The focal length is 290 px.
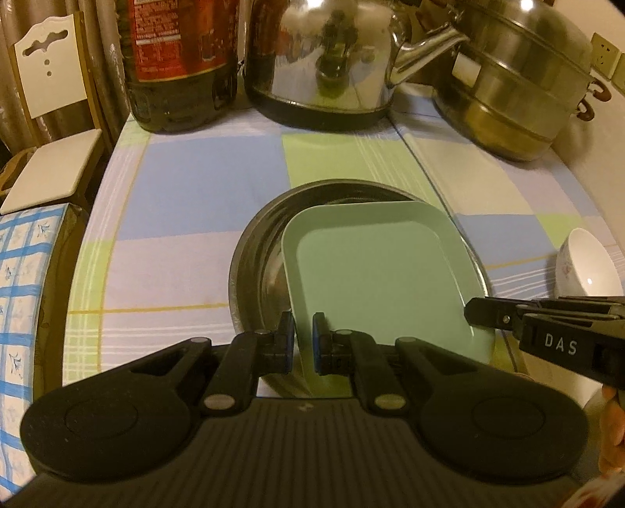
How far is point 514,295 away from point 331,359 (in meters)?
0.259

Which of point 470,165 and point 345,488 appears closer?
point 345,488

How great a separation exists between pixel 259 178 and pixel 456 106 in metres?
0.338

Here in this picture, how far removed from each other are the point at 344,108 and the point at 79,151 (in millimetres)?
998

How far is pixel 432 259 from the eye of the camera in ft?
0.636

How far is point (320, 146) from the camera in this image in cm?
34.1

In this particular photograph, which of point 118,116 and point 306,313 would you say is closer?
point 306,313

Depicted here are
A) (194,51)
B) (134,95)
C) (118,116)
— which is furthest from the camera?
(118,116)

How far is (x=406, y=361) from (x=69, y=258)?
835 mm

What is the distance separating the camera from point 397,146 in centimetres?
36.4

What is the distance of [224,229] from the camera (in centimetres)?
25.5

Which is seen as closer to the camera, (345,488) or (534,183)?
(345,488)

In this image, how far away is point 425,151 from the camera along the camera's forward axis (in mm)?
364

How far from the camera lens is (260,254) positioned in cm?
20.7

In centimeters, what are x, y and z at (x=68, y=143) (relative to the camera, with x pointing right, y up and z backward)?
(-93.5, 41.3, -81.2)

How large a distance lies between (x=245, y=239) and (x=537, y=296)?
313mm

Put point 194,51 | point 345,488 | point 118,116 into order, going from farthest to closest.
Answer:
point 118,116 → point 194,51 → point 345,488

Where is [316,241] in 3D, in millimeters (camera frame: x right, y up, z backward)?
(8, 4, -189)

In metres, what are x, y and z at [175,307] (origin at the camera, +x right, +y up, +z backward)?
(-0.100, -0.046, -0.207)

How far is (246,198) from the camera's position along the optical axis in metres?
0.279

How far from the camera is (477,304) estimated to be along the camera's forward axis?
167 millimetres

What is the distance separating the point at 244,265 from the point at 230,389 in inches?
5.35

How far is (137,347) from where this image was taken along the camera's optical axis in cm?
18.4
